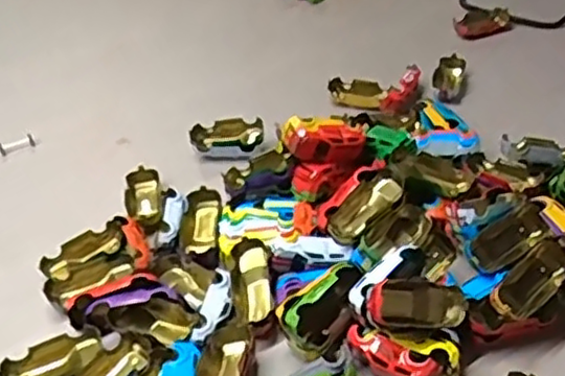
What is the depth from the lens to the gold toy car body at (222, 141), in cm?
63.0
